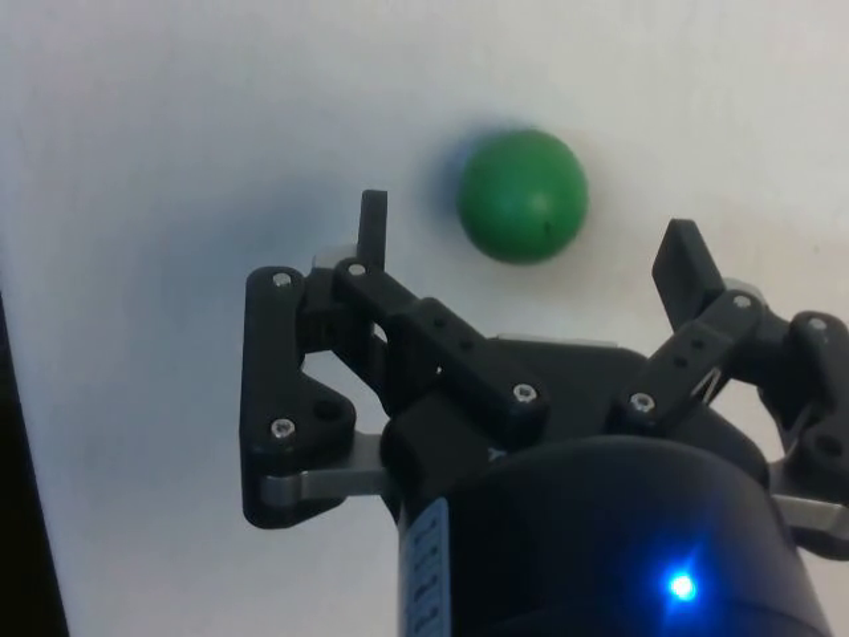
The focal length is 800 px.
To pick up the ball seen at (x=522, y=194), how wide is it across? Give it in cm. Around 4.2 cm.
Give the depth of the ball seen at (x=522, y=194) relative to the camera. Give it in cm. Around 24.7 cm.
